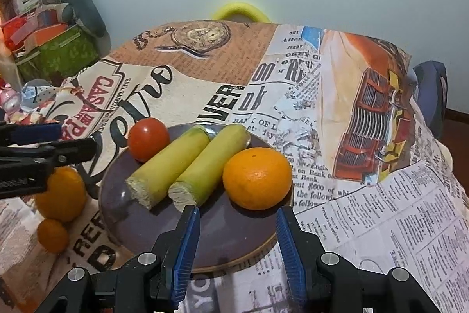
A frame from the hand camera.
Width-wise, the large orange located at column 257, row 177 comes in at 5.9 centimeters.
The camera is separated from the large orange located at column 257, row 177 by 19.7 centimeters.
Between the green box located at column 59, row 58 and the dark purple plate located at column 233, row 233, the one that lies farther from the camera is the green box.
